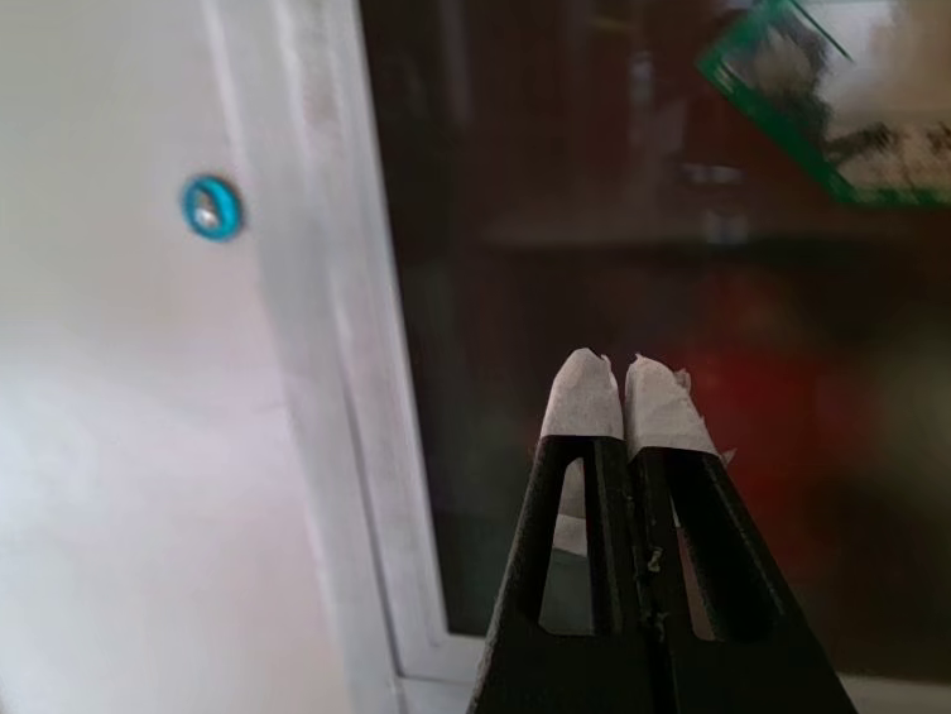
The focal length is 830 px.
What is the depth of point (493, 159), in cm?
36.8
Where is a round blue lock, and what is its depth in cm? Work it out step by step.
Location: (211, 207)
Edge pixels: (212, 176), (212, 239)
Span in pixels = 239 − 176 = 63 px
Actual span ≈ 4.8 cm
Depth = focal length × actual span ÷ span in pixels = 830 × 4.8 ÷ 63 = 63.2 cm
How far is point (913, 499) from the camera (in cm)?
38.5
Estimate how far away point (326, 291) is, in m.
0.401
